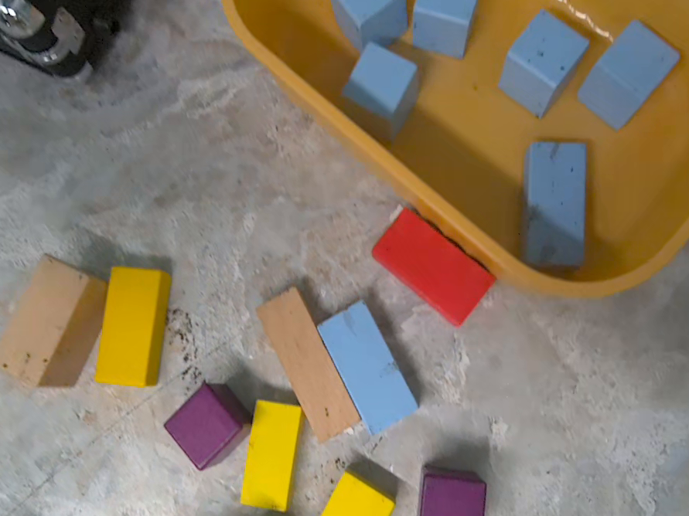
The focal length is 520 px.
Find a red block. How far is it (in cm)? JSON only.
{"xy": [416, 253], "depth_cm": 27.4}
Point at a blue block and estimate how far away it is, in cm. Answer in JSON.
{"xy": [359, 353], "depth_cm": 26.9}
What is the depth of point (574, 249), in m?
0.265
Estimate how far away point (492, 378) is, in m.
0.279
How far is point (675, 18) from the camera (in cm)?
26.0
